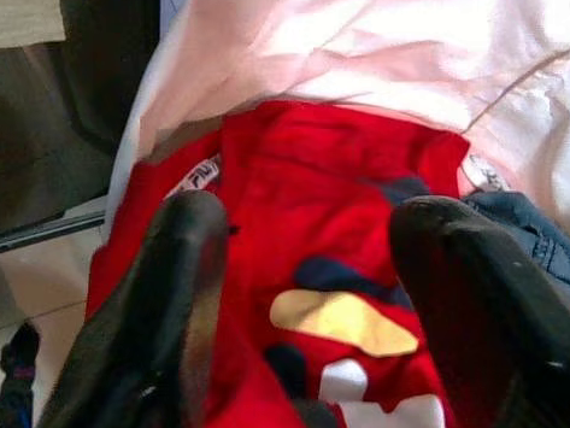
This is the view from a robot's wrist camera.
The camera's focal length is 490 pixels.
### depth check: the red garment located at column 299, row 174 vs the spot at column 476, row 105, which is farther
the spot at column 476, row 105

